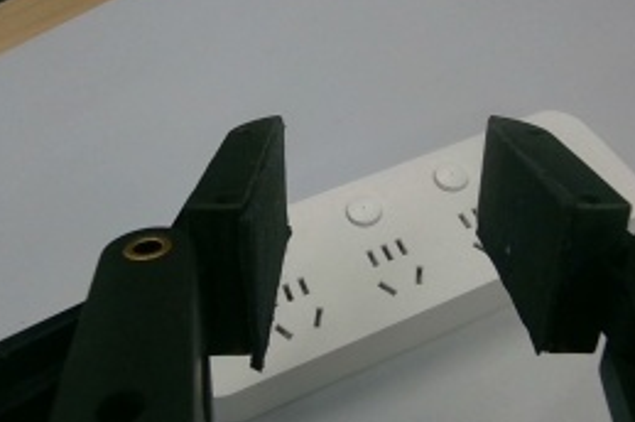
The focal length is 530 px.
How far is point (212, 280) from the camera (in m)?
0.078
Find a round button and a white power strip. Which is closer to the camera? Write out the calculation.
Round button: at (449, 175), depth ≈ 23.6 cm
White power strip: at (388, 276), depth ≈ 21.2 cm
Compare the depths: 21.2 < 23.6
Closer: white power strip
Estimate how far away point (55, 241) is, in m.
0.264
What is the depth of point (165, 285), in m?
0.065
